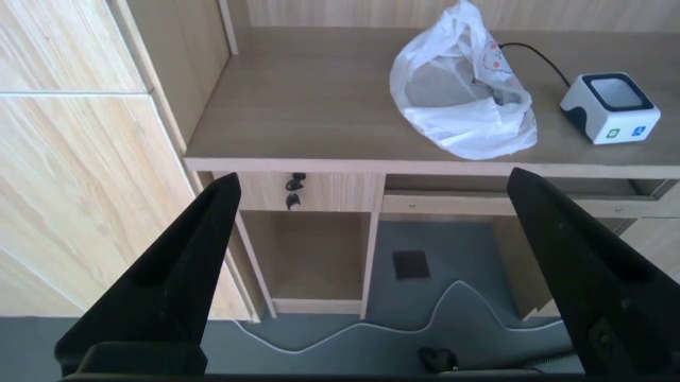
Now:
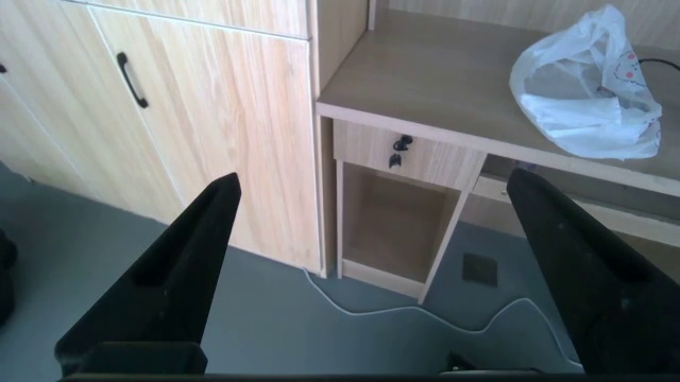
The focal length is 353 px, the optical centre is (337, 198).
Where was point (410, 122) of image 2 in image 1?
[298, 159]
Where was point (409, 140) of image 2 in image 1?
[302, 177]
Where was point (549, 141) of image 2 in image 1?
[442, 150]
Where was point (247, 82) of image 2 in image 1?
[89, 151]
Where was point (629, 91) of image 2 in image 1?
[500, 81]
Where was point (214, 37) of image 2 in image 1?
[23, 108]
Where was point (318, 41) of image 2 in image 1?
[162, 91]
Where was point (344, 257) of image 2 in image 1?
[273, 297]
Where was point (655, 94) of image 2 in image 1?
[521, 78]
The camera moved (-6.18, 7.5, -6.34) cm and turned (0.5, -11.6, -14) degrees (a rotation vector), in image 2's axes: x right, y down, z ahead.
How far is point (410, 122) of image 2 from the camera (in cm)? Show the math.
Same point in image 1: (298, 159)
Lens distortion: small
With the camera's turn undone = (298, 159) rotated by (-0.5, 11.6, 14) degrees = (379, 163)
Parallax in y = 163 - 122 = 41 px
Pixels from centre = 163 - 198 = -35 px
Depth = (focal length * move down - pixels from centre * move ahead) / parallax = (353 * 7.5 - (-35) * (-6.34)) / 41 = (2647.5 - 221.9) / 41 = 2425.6 / 41 = 59.2 cm
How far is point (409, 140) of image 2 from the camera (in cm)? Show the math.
Same point in image 1: (302, 177)
Lens distortion: small
With the camera's turn undone = (302, 177) rotated by (-0.5, 11.6, 14) degrees = (379, 181)
Parallax in y = 181 - 140 = 41 px
Pixels from centre = 181 - 198 = -17 px
Depth = (focal length * move down - pixels from centre * move ahead) / parallax = (353 * 7.5 - (-17) * (-6.34)) / 41 = (2647.5 - 107.78) / 41 = 2539.72 / 41 = 61.9 cm
